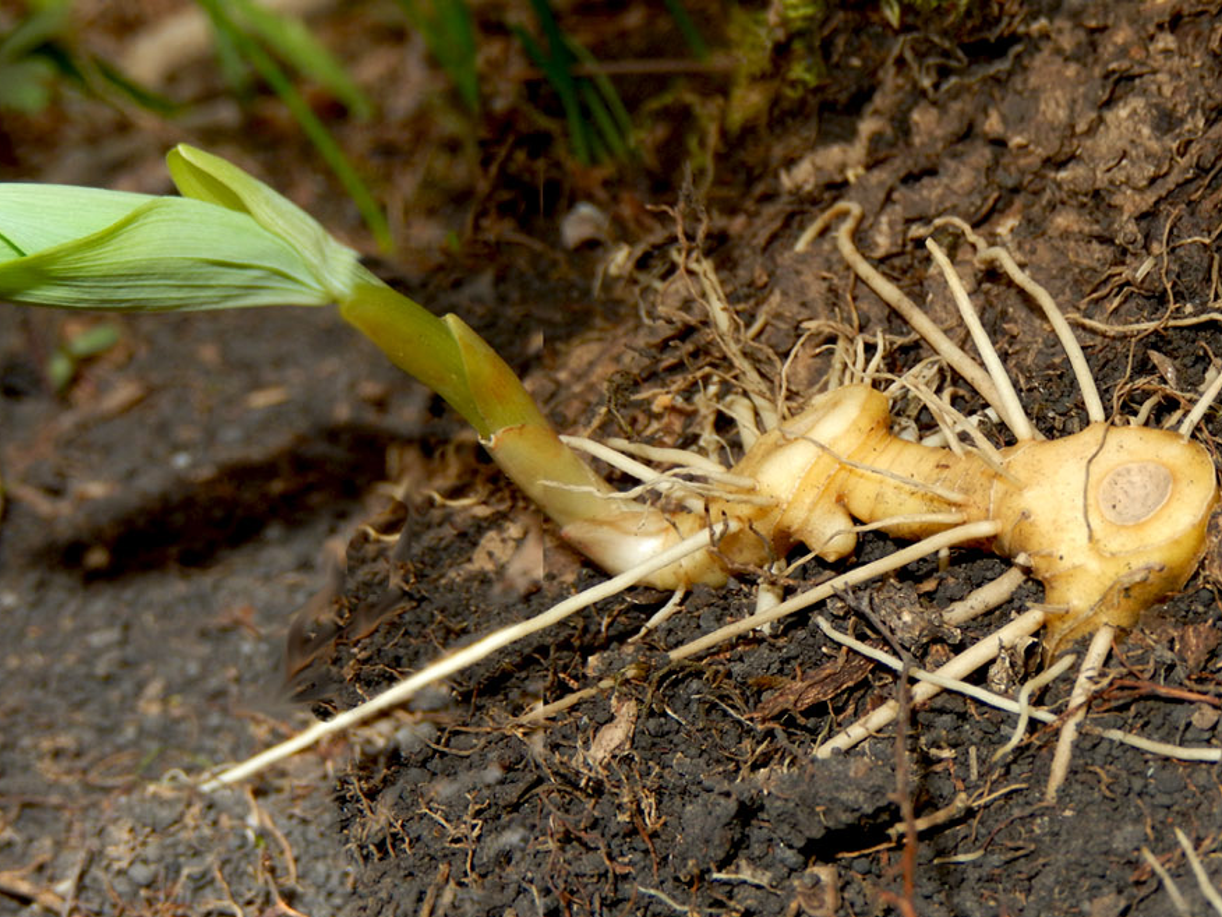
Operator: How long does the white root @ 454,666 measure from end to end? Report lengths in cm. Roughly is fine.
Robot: about 6 cm
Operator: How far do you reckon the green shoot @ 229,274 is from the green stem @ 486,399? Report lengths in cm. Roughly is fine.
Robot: about 3 cm
